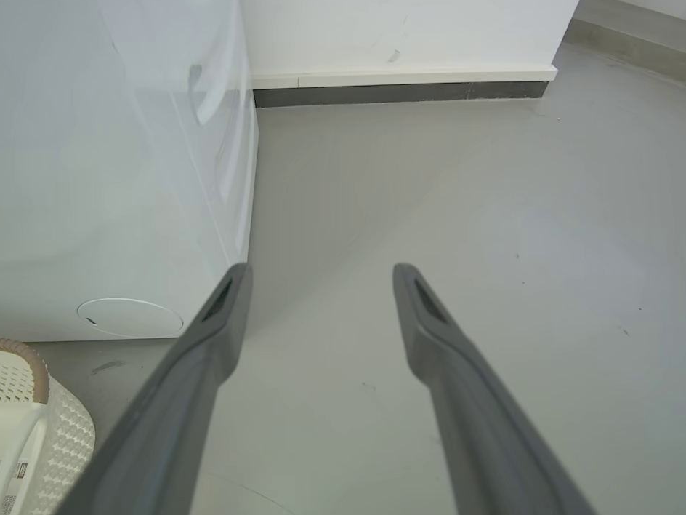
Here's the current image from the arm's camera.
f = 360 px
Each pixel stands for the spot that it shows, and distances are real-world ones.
Between point 469,99 and point 81,286, the distance is 86.6 centimeters.
In terms of distance to the camera, between point 325,492 and point 517,112 the larger belongs to point 517,112.
The estimated depth of point 661,34 from the camera is 101.4 centimeters.
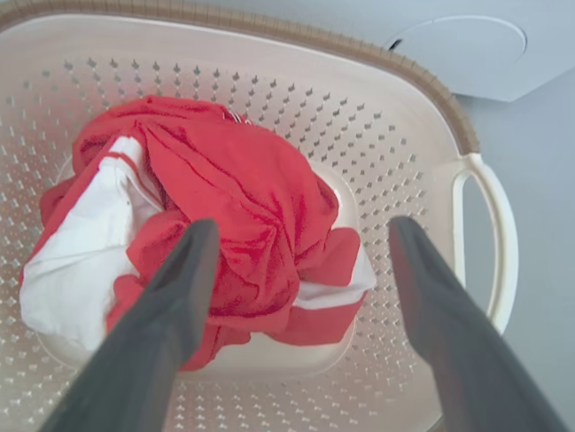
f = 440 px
Between point 120,232 and point 436,270, the distance is 22.5 centimeters.
In terms of distance to the camera, between point 475,72 and point 446,108 the larger belongs to point 475,72.
The estimated depth of point 435,149 from the camera is 28.4 centimeters.
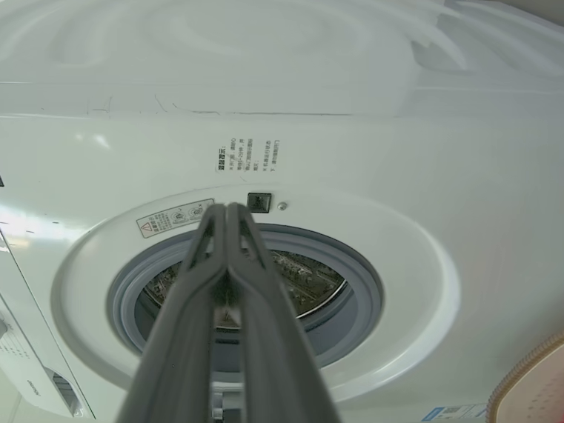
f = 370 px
Between point 412,344 and point 81,101, the distance is 51.8 centimeters.
In terms of distance to the camera, between point 125,177 and point 349,360 the larger belongs to point 349,360.
The estimated depth of point 389,366 from the camera is 58.8 centimeters.
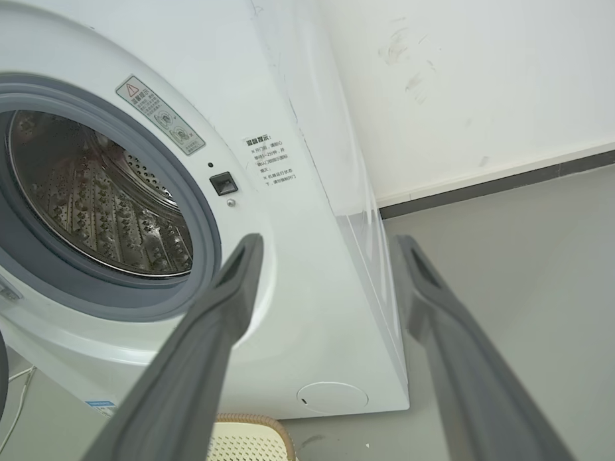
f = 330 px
Between point 416,385 and point 314,280, the distance is 35.9 centimeters.
In terms of distance to the camera, between point 405,393 and point 145,93 the larger belongs to point 405,393.
The estimated depth of point 16,147 from the camera is 46.6 centimeters.
